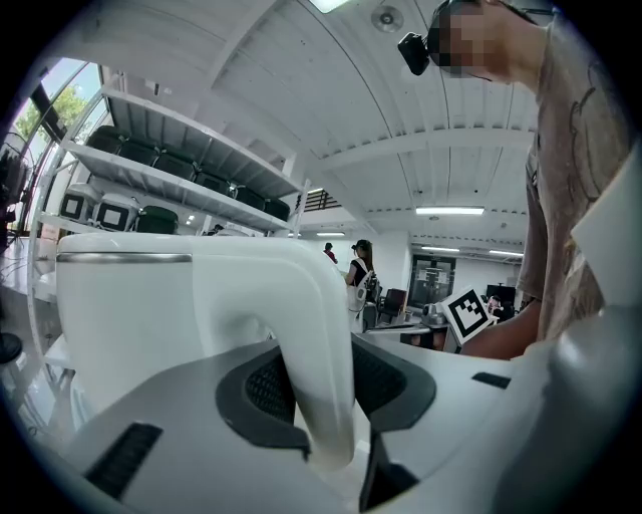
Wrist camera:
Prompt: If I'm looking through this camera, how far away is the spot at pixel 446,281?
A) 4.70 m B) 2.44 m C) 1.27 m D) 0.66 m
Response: A) 4.70 m

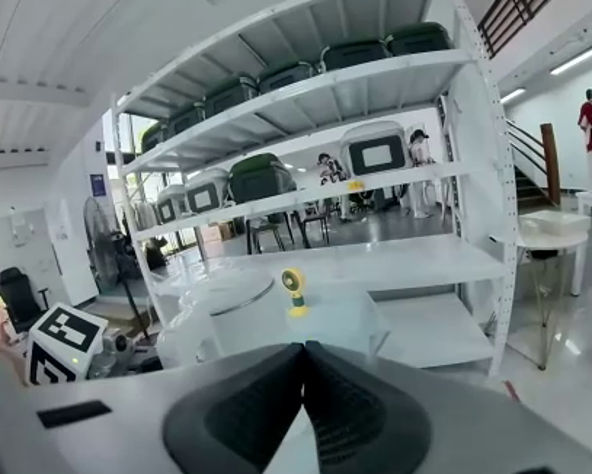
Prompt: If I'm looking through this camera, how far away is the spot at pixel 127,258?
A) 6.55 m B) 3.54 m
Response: B) 3.54 m

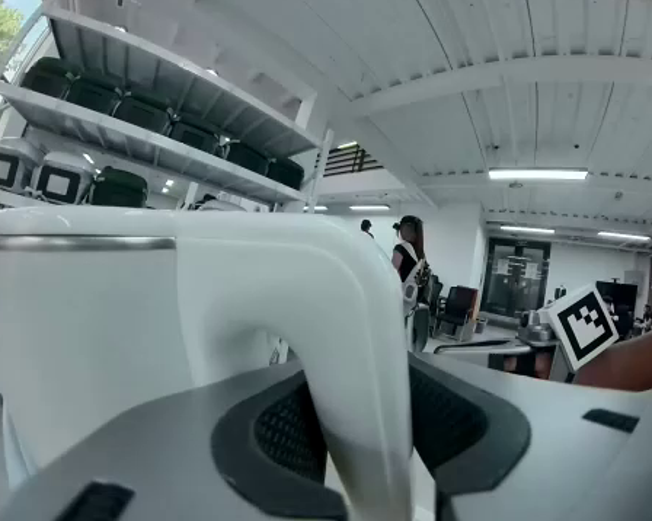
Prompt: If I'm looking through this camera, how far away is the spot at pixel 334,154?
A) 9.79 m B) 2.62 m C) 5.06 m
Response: C) 5.06 m

